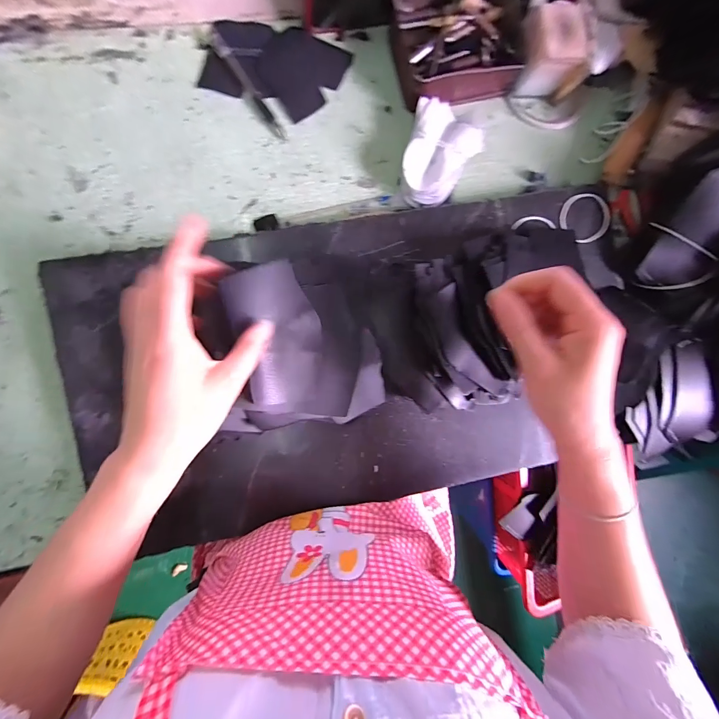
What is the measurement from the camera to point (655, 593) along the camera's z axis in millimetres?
267

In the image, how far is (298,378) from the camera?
1.004 feet

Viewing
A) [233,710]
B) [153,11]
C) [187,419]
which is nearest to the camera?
[233,710]

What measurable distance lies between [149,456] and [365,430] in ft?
0.679

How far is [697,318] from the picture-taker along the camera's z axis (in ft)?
1.295

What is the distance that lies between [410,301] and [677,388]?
0.313 metres

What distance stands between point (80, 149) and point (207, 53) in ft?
0.547

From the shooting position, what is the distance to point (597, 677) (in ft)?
0.774

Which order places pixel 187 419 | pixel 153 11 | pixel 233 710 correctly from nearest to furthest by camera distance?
1. pixel 233 710
2. pixel 187 419
3. pixel 153 11

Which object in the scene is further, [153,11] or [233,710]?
[153,11]

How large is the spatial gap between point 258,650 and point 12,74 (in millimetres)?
554

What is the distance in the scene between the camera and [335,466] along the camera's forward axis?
1.191 ft

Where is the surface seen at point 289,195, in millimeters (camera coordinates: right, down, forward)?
(-77, -178, 382)

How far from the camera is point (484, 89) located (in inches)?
15.46

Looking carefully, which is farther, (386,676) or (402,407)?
(402,407)

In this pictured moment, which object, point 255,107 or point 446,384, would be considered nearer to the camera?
point 446,384

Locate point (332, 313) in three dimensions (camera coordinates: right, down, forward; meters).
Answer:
(-0.025, -0.042, 0.319)

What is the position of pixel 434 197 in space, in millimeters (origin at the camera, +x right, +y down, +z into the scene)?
(80, -175, 378)

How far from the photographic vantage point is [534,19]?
0.352 meters

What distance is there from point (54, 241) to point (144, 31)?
0.786 feet

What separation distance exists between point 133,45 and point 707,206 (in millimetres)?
607

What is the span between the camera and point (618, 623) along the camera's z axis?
0.254m

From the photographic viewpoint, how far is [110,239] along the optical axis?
36.1cm
